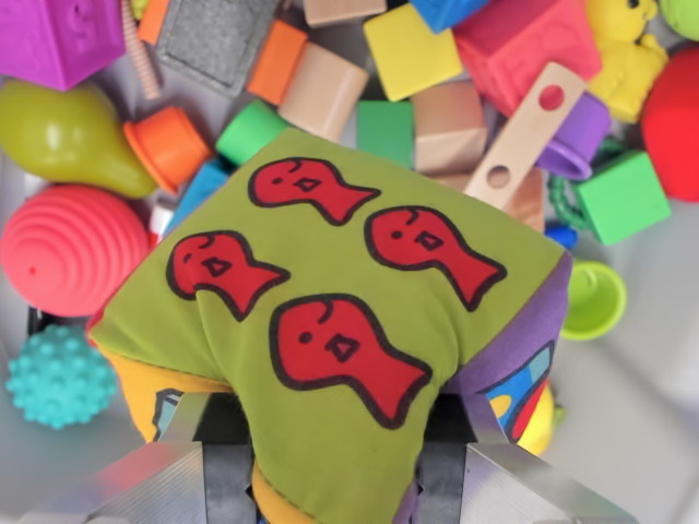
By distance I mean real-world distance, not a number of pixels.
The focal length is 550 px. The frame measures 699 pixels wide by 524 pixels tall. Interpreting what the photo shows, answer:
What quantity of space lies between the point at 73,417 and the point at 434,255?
349 millimetres

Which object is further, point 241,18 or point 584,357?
point 584,357

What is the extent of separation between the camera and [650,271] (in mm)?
384

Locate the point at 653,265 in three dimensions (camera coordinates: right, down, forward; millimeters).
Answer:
(204, 1, 383)

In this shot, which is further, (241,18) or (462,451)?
(241,18)

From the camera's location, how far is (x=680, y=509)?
13.61 inches

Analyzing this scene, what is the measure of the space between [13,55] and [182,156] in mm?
100

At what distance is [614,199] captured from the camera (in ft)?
1.160

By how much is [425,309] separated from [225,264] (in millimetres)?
41

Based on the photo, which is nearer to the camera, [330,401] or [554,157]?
[330,401]

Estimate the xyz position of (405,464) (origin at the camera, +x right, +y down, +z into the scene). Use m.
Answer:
(0.008, 0.031, 0.087)

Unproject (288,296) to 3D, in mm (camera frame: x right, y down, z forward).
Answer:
(-13, 6, 106)

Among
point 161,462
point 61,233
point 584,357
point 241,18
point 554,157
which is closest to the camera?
point 161,462

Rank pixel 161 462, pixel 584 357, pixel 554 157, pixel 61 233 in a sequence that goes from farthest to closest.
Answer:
pixel 584 357 → pixel 554 157 → pixel 61 233 → pixel 161 462

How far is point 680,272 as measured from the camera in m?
0.370

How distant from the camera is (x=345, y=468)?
0.280 ft

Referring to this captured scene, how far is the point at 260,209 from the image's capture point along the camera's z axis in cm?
12.3

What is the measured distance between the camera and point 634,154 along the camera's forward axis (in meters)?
0.349

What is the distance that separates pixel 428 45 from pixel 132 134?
0.179 metres

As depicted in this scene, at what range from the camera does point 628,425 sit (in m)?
0.380

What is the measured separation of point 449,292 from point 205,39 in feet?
0.830

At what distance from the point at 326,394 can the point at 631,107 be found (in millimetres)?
319

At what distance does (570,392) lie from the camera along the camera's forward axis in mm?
412
